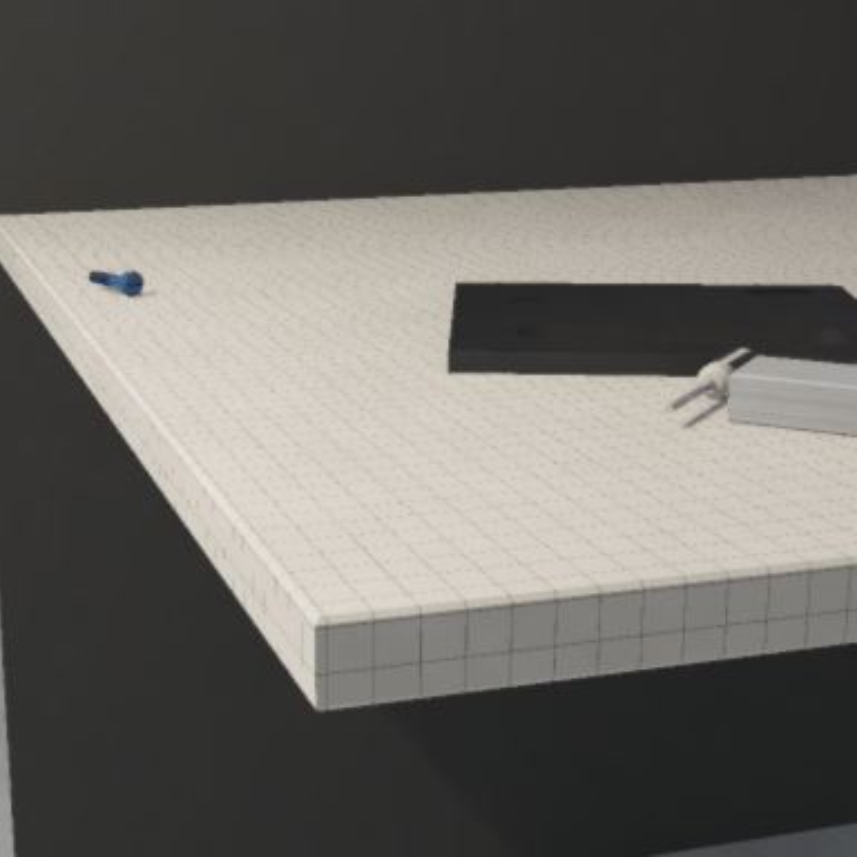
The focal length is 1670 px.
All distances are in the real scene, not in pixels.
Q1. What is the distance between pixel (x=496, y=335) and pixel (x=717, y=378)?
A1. 13 centimetres

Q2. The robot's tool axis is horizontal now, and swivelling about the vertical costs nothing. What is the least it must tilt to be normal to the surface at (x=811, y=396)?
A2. 2 deg

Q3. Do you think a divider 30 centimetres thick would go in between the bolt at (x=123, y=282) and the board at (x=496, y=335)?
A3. No

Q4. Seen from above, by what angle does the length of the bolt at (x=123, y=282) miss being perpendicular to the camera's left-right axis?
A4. 48 deg

